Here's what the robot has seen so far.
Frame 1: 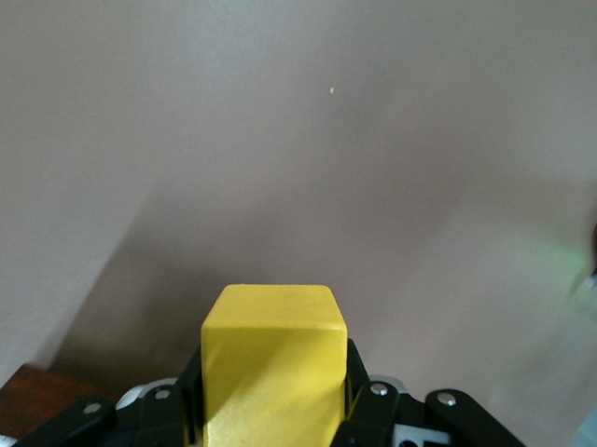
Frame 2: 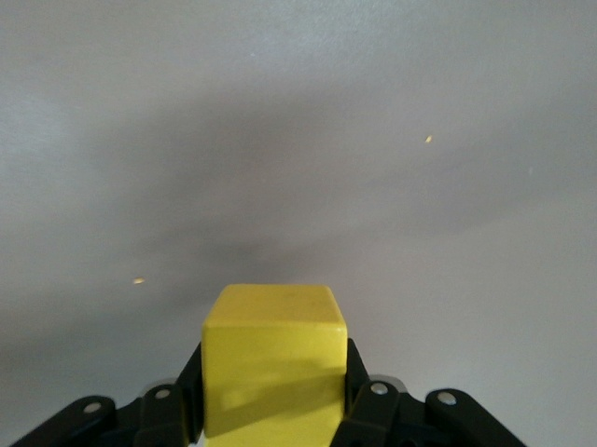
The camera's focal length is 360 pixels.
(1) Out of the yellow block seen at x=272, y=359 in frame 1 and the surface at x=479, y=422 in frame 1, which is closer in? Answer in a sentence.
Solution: Looking at the yellow block seen at x=272, y=359 in frame 1 and the surface at x=479, y=422 in frame 1, what sits nearer the lens is the surface at x=479, y=422 in frame 1.
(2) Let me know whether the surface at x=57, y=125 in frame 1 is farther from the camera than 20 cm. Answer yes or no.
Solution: yes
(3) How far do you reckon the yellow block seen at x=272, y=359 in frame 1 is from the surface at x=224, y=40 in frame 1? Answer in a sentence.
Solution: In the real scene, the yellow block seen at x=272, y=359 in frame 1 and the surface at x=224, y=40 in frame 1 are separated by 33.5 cm, point to point.
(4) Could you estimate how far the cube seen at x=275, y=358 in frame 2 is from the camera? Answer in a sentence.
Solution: Measured from the camera, the cube seen at x=275, y=358 in frame 2 is 12.4 cm away.
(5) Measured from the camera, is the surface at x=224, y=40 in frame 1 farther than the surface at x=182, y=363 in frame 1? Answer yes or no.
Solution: no
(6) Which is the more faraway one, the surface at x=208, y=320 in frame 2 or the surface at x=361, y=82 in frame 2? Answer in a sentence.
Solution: Between the surface at x=208, y=320 in frame 2 and the surface at x=361, y=82 in frame 2, the more distant from the lens is the surface at x=361, y=82 in frame 2.
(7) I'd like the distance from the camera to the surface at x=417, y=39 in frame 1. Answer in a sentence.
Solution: The distance between the camera and the surface at x=417, y=39 in frame 1 comes out to 40.2 cm.
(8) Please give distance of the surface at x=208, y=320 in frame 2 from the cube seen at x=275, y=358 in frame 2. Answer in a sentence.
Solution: Taking depth into account, the surface at x=208, y=320 in frame 2 and the cube seen at x=275, y=358 in frame 2 are 2.7 cm apart.
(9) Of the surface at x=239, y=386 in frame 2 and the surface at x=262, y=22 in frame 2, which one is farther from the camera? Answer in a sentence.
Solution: Out of the surface at x=262, y=22 in frame 2 and the surface at x=239, y=386 in frame 2, the one further from the camera is the surface at x=262, y=22 in frame 2.
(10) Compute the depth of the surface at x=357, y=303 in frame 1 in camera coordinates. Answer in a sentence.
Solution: The depth of the surface at x=357, y=303 in frame 1 is 46.8 cm.
